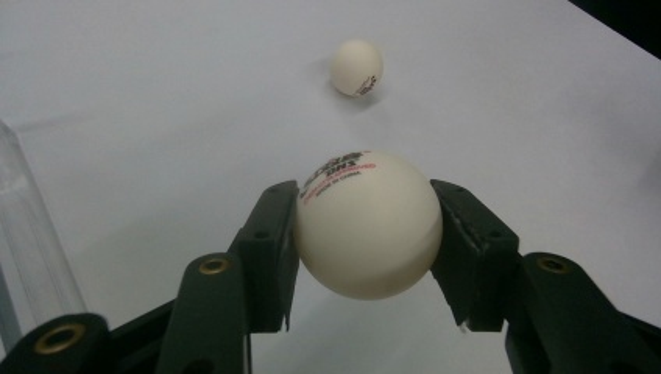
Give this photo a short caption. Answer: Gripper holding a printed ball
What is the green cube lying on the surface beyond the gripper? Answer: It isn't a green cube; it's a small white ball with dark printing.
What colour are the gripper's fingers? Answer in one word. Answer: Black
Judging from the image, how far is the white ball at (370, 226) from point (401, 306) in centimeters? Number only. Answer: 13
